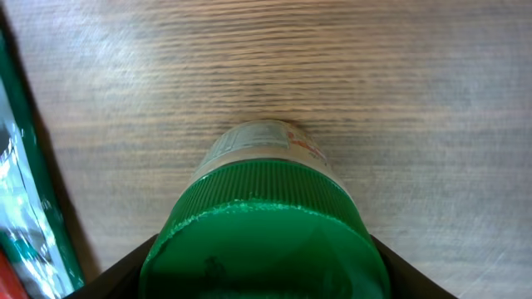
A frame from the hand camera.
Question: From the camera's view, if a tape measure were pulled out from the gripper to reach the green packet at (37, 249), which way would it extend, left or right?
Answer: Left

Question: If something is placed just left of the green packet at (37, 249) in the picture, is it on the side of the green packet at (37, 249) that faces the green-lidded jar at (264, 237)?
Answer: No

